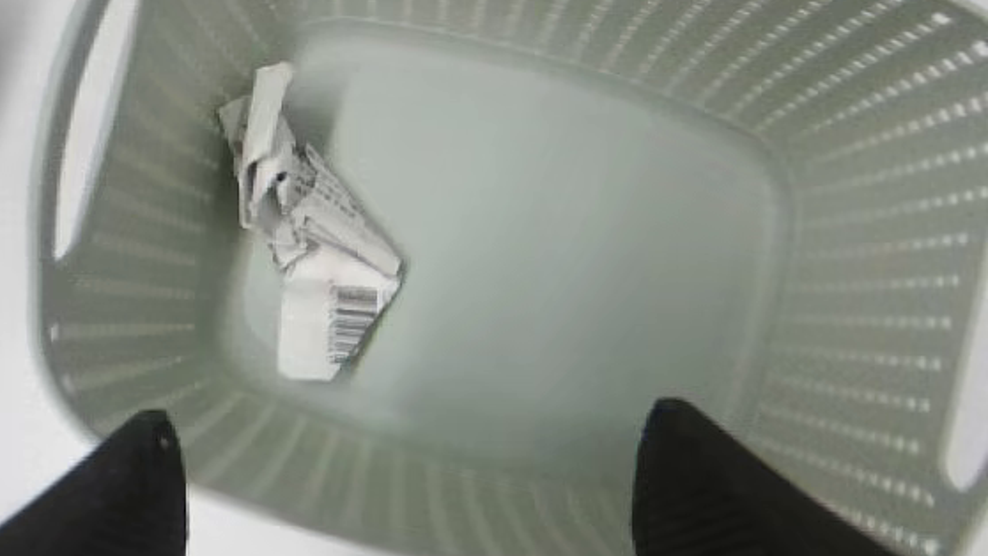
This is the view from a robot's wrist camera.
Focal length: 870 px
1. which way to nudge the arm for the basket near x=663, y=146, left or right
right
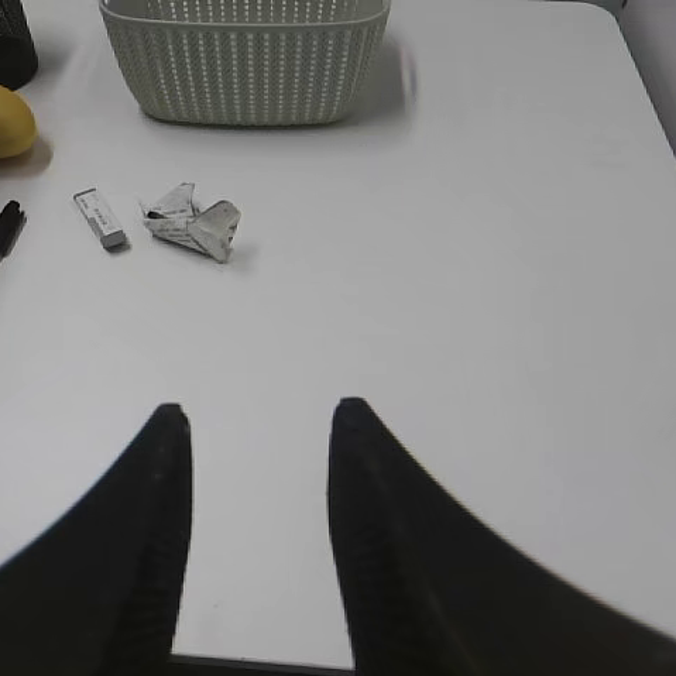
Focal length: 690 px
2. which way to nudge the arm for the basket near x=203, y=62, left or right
left
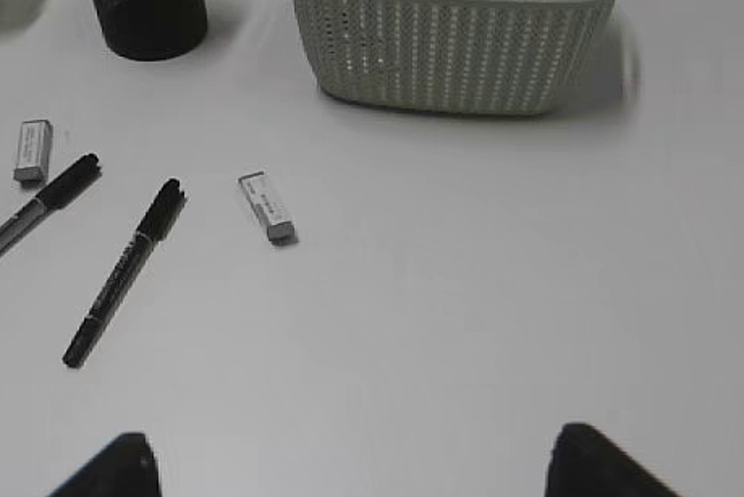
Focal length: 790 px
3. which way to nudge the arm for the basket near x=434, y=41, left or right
right
